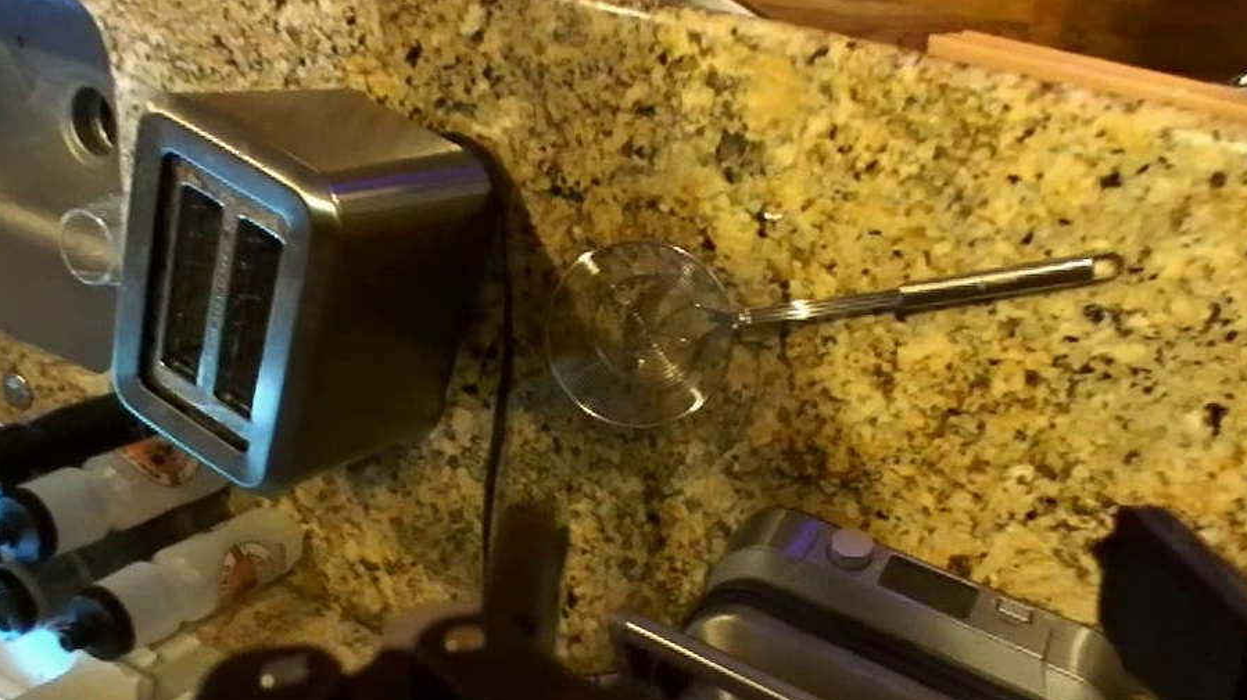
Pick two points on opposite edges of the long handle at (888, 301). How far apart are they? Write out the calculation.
Actual size ≈ 26.0 cm
Endpoints: (737, 326), (1123, 264)
Size in the image = √((1123 − 737)² + (326 − 264)²) = 391 px
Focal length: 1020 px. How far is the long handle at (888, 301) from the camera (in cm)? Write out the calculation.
Depth = focal length × actual size / size in the image = 1020 × 26.0 / 391 = 67.8 cm
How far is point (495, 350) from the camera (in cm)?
86.9
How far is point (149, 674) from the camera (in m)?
0.94
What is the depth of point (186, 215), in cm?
72.1
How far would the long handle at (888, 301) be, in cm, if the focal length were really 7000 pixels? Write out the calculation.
Depth = focal length × actual size / size in the image = 7000 × 26.0 / 391 = 465.5 cm
